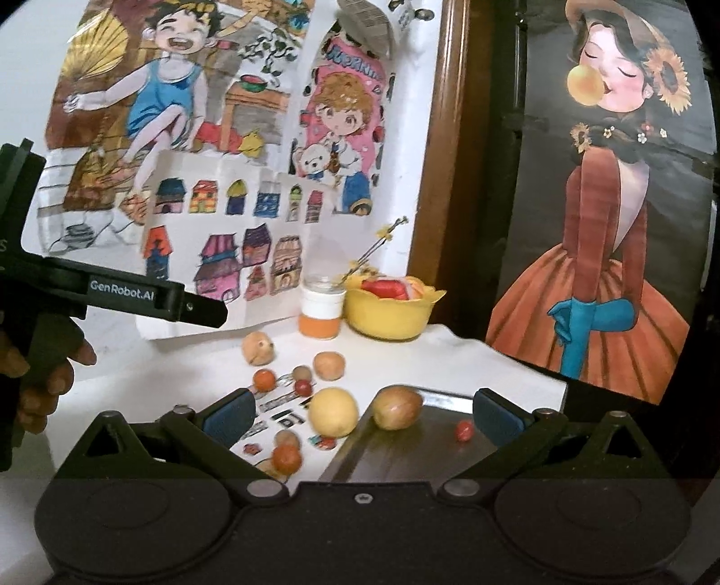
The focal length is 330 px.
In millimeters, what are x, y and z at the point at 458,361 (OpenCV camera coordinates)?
(184, 98, 622)

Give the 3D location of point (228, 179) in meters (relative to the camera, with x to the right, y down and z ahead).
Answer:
(-0.193, -0.188, 0.433)

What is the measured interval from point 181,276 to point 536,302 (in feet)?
2.763

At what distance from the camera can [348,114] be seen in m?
0.586

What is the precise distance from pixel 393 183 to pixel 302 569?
2.681 ft

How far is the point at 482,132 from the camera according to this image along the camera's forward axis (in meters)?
0.781

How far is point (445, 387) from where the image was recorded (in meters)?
0.516

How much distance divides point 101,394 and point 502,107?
1.100m

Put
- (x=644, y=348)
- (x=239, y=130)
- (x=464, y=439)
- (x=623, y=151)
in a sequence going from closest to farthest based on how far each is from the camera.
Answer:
(x=464, y=439), (x=239, y=130), (x=623, y=151), (x=644, y=348)

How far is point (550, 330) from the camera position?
826 millimetres

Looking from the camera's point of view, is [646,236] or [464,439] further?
[646,236]

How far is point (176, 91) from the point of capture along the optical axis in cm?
32.2

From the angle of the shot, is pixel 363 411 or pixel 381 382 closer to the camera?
pixel 363 411

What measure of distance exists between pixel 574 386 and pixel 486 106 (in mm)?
824

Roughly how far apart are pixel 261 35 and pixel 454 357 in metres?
0.671

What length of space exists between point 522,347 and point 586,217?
40.8 centimetres

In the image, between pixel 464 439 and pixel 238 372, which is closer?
pixel 464 439

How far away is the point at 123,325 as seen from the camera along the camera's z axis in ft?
1.224

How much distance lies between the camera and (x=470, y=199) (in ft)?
2.680

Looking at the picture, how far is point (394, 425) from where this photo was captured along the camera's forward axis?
374mm

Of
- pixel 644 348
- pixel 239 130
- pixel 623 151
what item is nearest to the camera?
pixel 239 130

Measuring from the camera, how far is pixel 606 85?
1.917 ft

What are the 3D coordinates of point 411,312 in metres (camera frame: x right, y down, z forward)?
(0.092, 0.006, 0.624)
